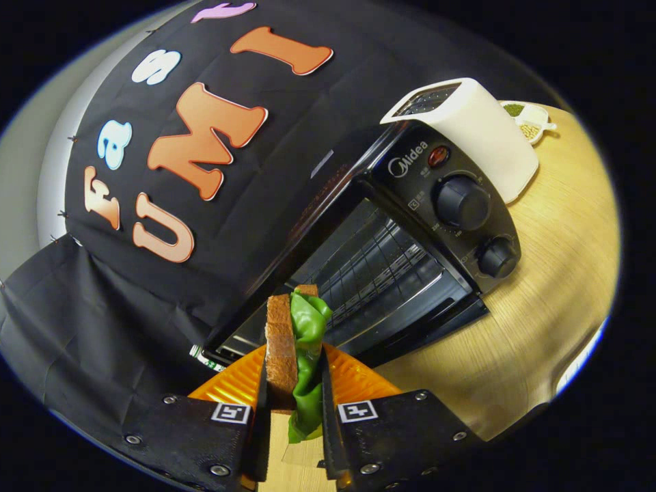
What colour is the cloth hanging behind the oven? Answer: The cloth is black.
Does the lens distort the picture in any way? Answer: Yes, it has a strong fisheye look, with curved edges and black corners.
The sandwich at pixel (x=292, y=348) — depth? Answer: roughly 10.5 cm
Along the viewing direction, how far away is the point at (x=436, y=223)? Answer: roughly 12.6 cm
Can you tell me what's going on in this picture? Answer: A gripper holds a piece of brown bread with green leaves in front of a black Midea toaster oven on a wooden table, with a white appliance nearby and colourful letters on a dark cloth behind.
